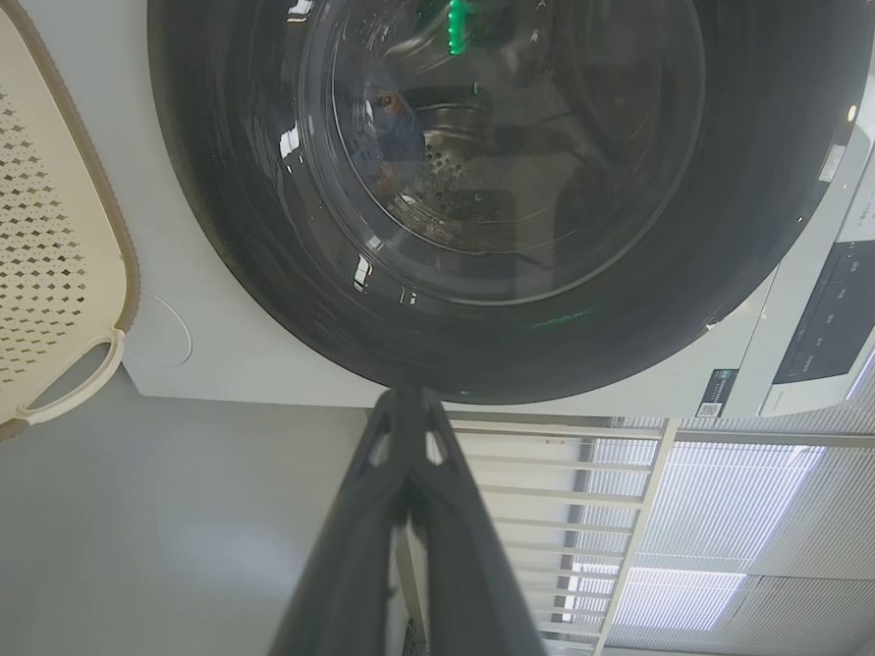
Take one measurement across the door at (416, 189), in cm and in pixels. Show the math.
Actual span: about 44.8 cm
Edges: (183, 189), (815, 189)
Apparent span = 815 - 183 = 632 px
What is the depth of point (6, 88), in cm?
33.4
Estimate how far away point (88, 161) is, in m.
0.377
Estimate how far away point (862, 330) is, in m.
0.417
